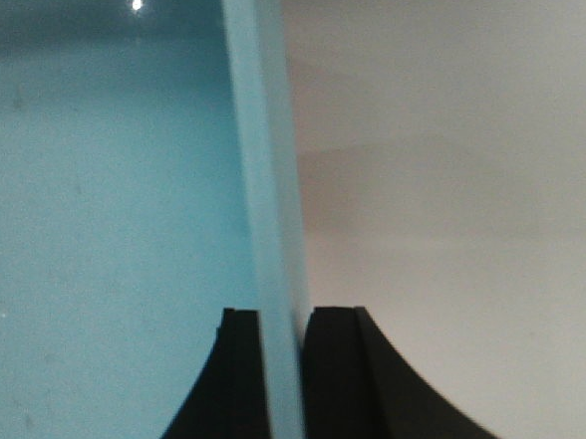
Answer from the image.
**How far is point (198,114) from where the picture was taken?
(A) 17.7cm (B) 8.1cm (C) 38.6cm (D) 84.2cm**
A

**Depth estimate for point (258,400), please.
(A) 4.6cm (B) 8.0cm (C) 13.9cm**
B

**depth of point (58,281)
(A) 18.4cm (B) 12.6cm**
A

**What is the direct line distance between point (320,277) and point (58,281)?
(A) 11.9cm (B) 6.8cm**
A

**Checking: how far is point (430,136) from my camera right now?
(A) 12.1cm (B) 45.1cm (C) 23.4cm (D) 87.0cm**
C

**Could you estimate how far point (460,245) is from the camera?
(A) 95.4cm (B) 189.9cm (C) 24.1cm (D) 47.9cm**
C

